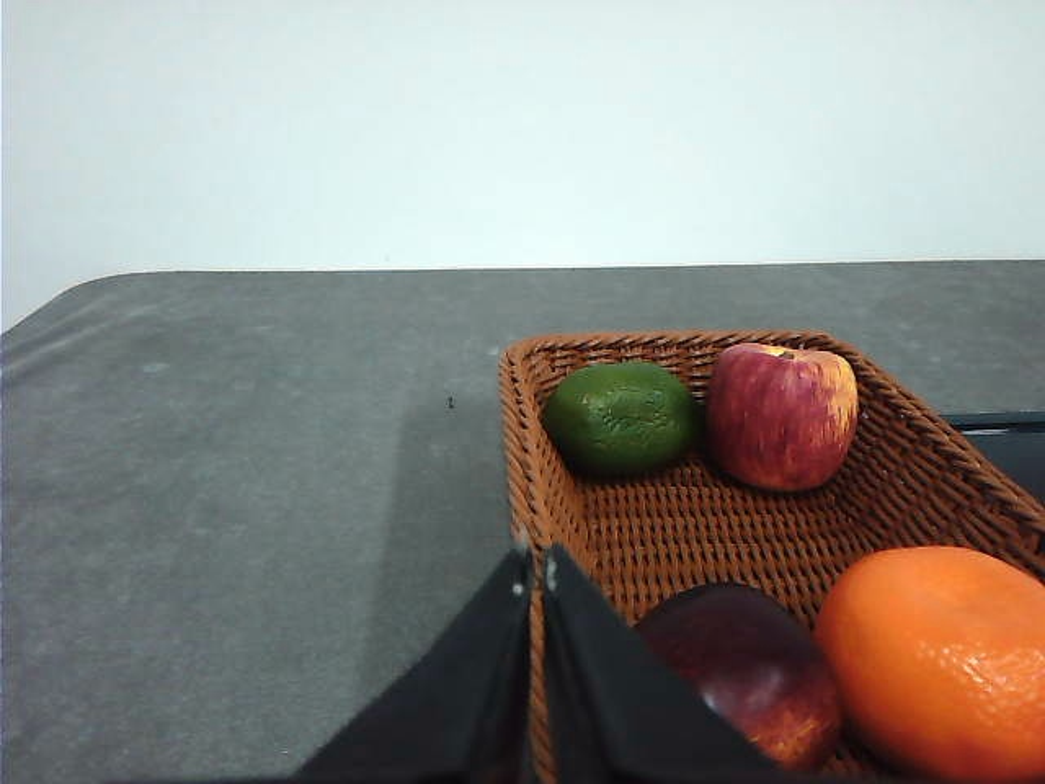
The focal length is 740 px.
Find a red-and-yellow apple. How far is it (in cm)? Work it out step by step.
Location: (781, 404)
Edge pixels: (707, 410), (854, 426)
Apparent size = √((854 − 707)² + (426 − 410)²) = 148 px
Physical size ≈ 6.8 cm
Distance from the camera = focal length × physical size / apparent size = 740 × 6.8 / 148 = 34.0 cm
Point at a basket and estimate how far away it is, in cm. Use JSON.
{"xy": [658, 534], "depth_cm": 34.2}
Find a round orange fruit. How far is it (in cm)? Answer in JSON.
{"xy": [931, 632], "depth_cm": 21.6}
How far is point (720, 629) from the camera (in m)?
0.213
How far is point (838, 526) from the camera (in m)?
0.350
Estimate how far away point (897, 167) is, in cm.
74.4
